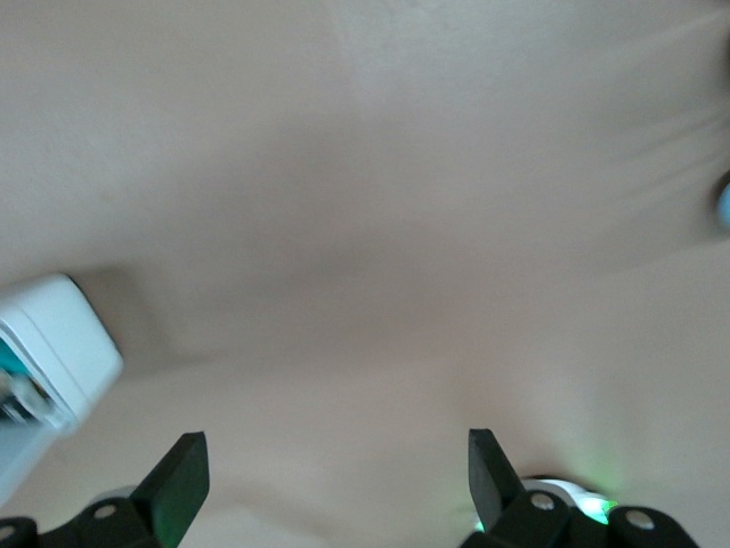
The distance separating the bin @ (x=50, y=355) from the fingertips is 44 centimetres.
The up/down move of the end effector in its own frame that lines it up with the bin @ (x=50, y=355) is 6 centimetres down.
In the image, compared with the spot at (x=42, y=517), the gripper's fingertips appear higher.
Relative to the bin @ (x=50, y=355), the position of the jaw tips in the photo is lower.
